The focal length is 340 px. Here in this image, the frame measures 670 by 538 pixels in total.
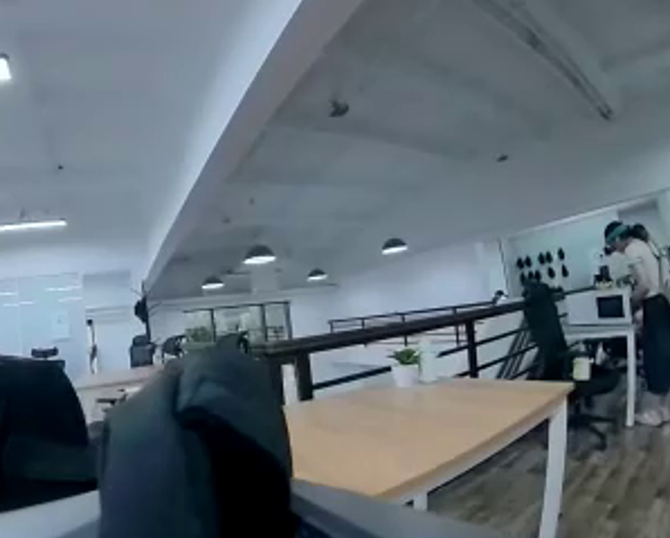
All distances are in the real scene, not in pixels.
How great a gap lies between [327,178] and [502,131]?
10.536 ft

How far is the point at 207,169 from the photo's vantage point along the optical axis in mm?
2162

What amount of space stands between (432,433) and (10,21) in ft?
12.363

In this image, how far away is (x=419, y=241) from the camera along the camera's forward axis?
736.8 centimetres

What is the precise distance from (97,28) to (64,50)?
42.7cm

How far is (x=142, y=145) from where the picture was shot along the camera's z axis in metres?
4.042

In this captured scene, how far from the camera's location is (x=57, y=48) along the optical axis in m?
2.116

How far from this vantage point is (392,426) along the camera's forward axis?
1055mm

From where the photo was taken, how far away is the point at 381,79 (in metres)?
4.025

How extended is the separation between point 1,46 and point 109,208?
375.1cm

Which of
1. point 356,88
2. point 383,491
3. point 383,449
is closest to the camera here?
point 383,491

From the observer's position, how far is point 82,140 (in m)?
3.456

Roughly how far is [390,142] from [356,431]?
5.337 m

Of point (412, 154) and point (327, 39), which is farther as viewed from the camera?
point (412, 154)

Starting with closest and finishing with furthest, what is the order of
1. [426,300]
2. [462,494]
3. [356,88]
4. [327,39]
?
[327,39], [462,494], [356,88], [426,300]

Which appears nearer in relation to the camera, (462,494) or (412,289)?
(462,494)

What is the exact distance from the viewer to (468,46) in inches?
142.45

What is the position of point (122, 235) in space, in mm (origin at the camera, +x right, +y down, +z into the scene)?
(-3739, -695, 5288)

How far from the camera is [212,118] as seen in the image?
6.584 feet

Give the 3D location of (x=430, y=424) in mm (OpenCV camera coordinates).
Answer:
(319, 472, 1039)

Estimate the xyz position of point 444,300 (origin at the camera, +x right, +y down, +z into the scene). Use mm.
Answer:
(2306, 631, 7398)

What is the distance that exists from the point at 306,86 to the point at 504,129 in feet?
12.300

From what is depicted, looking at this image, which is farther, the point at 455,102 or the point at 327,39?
the point at 455,102
